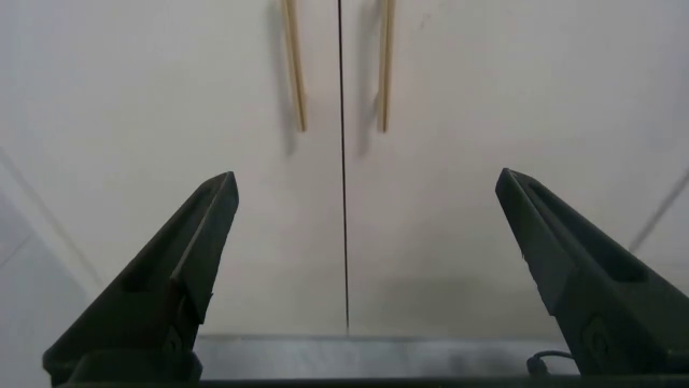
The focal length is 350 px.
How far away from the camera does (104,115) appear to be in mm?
333

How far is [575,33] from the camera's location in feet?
0.95

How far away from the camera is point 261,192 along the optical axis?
15.84 inches

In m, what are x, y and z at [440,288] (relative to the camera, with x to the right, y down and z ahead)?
(0.151, 0.138, 0.537)

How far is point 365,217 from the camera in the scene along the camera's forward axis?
43.4cm

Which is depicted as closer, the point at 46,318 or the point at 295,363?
the point at 46,318

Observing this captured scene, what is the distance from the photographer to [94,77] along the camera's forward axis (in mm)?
307

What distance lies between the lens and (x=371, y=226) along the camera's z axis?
0.45m

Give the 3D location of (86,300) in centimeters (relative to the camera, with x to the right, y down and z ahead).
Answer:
(-39.8, 15.7, 53.6)

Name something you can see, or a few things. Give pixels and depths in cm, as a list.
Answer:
- white cabinet doors (258, 205): 41.6 cm

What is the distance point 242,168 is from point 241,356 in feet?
1.52

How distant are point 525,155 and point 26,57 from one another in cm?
48.0

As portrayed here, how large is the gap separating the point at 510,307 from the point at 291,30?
0.54m

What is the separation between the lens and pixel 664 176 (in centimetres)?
38.9

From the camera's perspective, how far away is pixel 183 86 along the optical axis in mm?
316

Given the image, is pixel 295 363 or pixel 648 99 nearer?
pixel 648 99

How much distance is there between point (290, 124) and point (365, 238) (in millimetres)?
190
